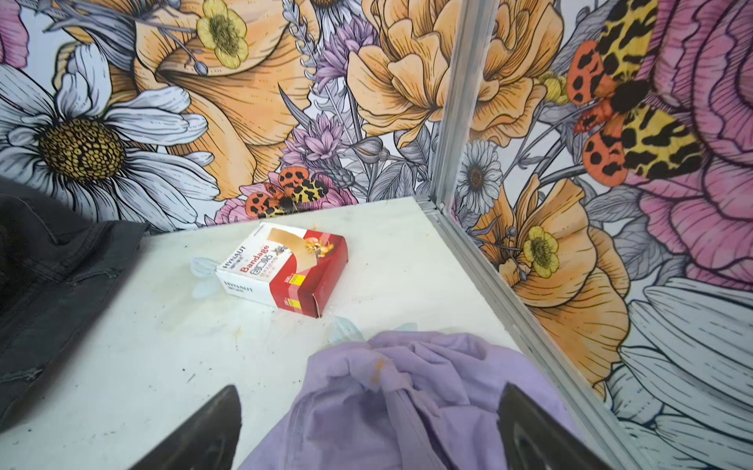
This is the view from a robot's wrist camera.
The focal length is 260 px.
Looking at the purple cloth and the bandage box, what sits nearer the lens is the purple cloth.
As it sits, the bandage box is 1.8 inches tall.
